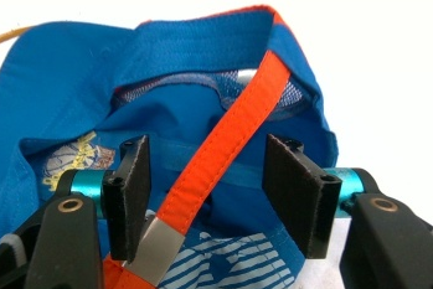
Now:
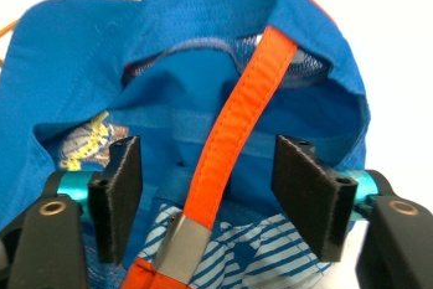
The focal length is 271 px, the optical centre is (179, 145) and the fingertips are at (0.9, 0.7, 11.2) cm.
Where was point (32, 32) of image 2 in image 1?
[28, 52]
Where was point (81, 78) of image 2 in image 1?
[71, 98]
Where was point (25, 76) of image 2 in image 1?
[15, 92]
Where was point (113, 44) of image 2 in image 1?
[105, 67]
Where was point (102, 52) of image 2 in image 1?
[94, 75]
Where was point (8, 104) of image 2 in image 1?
out of view
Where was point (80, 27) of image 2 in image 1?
[76, 51]
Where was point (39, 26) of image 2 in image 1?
[35, 47]
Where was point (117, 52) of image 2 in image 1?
[108, 76]
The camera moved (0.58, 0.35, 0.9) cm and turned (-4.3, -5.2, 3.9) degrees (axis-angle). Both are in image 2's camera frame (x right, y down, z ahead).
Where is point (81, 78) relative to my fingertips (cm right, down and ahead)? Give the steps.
Same point in image 1: (71, 98)
Lens distortion: small
Without the rotation = (71, 98) rotated by (4.3, 5.2, -3.9) degrees = (94, 85)
Parallax in x = 94 - 81 = 13 px
Pixels from centre = 94 - 179 = -85 px
Depth = (focal length * move right - pixels from centre * move ahead) / parallax = (271 * 0.58 - (-85) * 0.9) / 13 = (157.18 - (-76.5)) / 13 = 233.68 / 13 = 18.0 cm
Right of the camera = (x - centre x) * depth / focal length = (81 - 179) * 18.0 / 271 = -6.5 cm
Down from the camera = (y - centre y) * depth / focal length = (78 - 145) * 18.0 / 271 = -4.5 cm
From the fingertips = (right, down, depth) - fingertips = (-6.5, -4.5, 18.0) - (0.9, 0.7, 11.2) = (-7.4, -5.2, 6.8) cm
Between the fingers? no
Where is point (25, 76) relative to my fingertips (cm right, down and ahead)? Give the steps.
Same point in image 1: (15, 92)
Lens distortion: small
Without the rotation = (15, 92) rotated by (4.3, 5.2, -3.9) degrees = (41, 84)
Parallax in x = 41 - 25 = 16 px
Pixels from centre = 41 - 179 = -138 px
Depth = (focal length * move right - pixels from centre * move ahead) / parallax = (271 * 0.58 - (-138) * 0.9) / 16 = (157.18 - (-124.2)) / 16 = 281.38 / 16 = 17.6 cm
Right of the camera ≈ -10.1 cm
Down from the camera ≈ -4.6 cm
From the fingertips = (right, down, depth) - fingertips = (-10.1, -4.6, 17.6) - (0.9, 0.7, 11.2) = (-11.0, -5.3, 6.4) cm
Between the fingers? no
